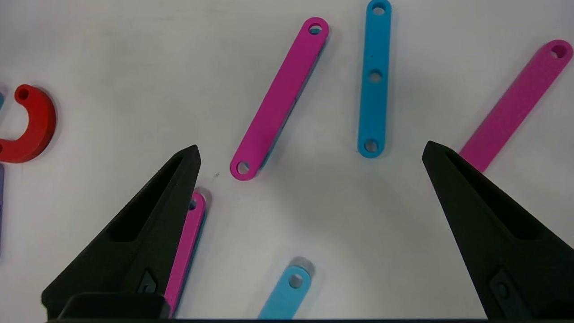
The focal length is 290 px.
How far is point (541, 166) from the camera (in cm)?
19.3
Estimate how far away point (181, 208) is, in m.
0.107
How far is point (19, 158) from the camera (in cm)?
23.8
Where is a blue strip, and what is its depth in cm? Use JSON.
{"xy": [377, 26], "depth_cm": 20.9}
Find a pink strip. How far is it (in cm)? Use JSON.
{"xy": [547, 64], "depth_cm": 19.1}
